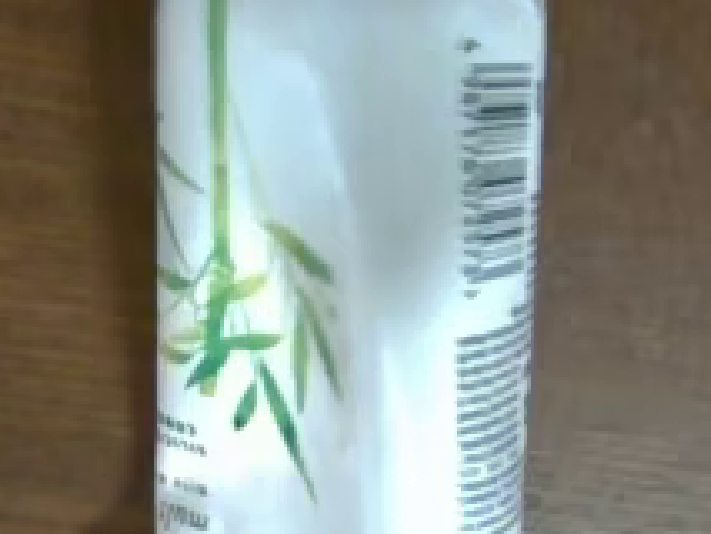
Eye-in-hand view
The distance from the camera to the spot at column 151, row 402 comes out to eighteen centimetres.
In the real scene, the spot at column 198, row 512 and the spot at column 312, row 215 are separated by four centimetres, point to point.
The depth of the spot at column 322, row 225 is fourteen centimetres.
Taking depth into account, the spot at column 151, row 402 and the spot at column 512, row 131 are eight centimetres apart.
